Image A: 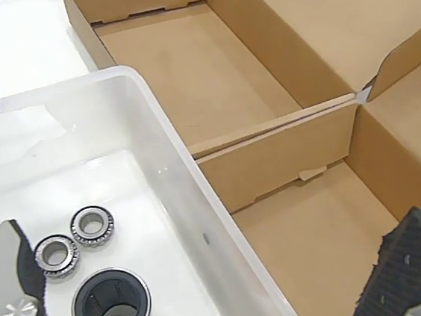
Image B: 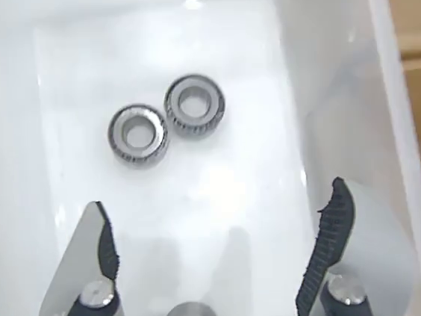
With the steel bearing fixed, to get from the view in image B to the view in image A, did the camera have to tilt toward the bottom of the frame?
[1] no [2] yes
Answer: [1]
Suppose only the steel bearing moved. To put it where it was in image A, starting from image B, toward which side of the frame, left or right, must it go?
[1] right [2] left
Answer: [2]
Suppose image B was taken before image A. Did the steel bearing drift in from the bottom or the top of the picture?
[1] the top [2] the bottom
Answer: [1]
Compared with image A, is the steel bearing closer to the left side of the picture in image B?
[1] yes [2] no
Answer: [2]
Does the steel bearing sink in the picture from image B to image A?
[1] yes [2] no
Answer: [1]
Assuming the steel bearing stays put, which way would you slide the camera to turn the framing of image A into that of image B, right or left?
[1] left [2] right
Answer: [1]
